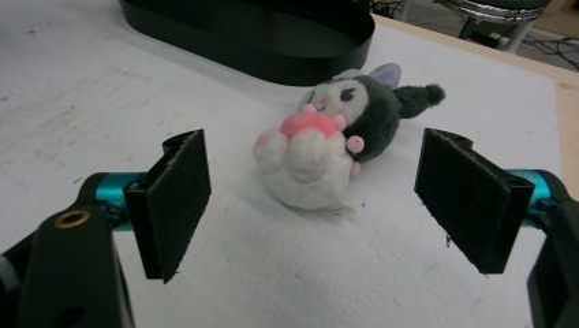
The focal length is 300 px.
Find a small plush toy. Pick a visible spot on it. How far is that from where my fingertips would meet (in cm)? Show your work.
Where the fingertips would meet: pixel (312, 181), depth ≈ 11.2 cm
Small plush toy: pixel (301, 151), depth ≈ 14.8 cm
Forward = object depth − fingertip depth = 14.8 − 11.2 = 3.6 cm
Right of the fingertips ≈ -0.3 cm
Down from the fingertips ≈ -1.3 cm
Total distance = √(forward² + right² + down²) = √(3.6² + (-0.3)² + (-1.3)²) = 3.8 cm
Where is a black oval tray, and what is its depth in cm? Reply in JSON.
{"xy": [292, 43], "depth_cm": 32.0}
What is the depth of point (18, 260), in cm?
6.0
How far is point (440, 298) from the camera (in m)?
0.15
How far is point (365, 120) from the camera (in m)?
0.17
